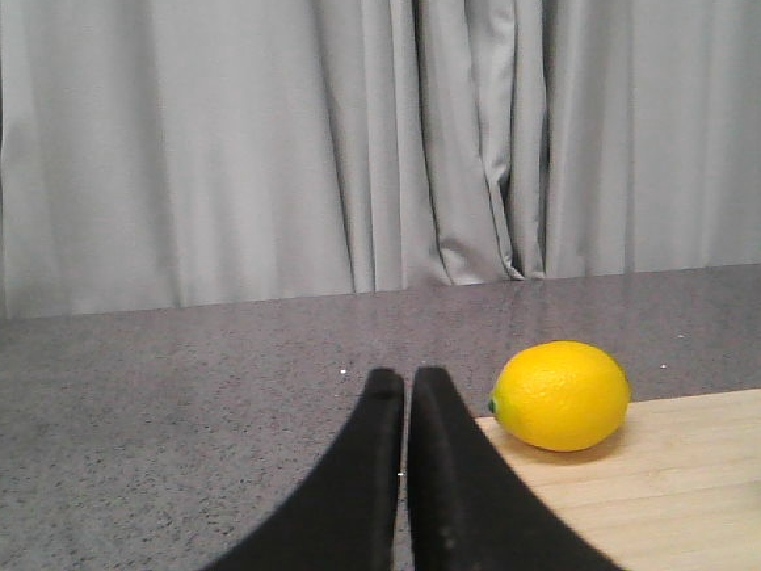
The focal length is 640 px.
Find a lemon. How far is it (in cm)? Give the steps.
Location: (560, 394)
Edges: (499, 377), (625, 413)
Size in pixels = √((625 - 499)² + (413 - 377)²) = 131 px
Actual size ≈ 7.8 cm
Depth = focal length · actual size / size in pixels = 640 · 7.8 / 131 = 38.1 cm
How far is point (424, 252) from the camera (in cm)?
75.7
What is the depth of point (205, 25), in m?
0.687
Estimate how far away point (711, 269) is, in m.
0.809
